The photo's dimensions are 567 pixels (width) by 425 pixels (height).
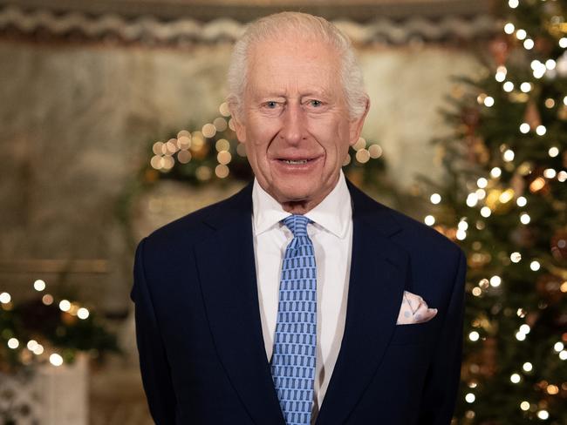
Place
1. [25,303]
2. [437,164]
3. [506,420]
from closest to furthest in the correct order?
1. [506,420]
2. [25,303]
3. [437,164]

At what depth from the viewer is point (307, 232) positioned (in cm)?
213

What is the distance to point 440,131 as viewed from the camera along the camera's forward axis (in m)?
8.48

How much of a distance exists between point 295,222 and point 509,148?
2.47 metres

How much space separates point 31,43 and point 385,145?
3304 millimetres

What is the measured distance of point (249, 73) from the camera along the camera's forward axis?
207 cm

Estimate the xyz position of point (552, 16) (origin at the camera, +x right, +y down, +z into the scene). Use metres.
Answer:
(1.21, -0.88, 4.23)

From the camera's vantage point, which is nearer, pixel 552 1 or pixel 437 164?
pixel 552 1

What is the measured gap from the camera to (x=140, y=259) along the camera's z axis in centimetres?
218

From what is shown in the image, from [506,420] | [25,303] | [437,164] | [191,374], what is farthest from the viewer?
[437,164]

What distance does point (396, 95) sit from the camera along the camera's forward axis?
8562 millimetres

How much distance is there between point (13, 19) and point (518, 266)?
220 inches

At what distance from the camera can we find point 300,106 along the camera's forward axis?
6.64 ft

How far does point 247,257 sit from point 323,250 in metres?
0.18

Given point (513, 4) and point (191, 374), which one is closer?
point (191, 374)

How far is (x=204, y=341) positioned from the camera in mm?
2049

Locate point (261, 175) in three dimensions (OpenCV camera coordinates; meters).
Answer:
(-0.05, -0.08, 2.11)

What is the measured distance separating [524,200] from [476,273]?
0.39 m

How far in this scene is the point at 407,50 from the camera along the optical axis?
27.9ft

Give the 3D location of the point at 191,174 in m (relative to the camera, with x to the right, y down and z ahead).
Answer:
(-0.77, -0.32, 7.90)

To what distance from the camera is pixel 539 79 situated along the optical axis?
429 centimetres

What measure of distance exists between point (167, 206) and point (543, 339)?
441 cm

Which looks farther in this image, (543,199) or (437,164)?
(437,164)
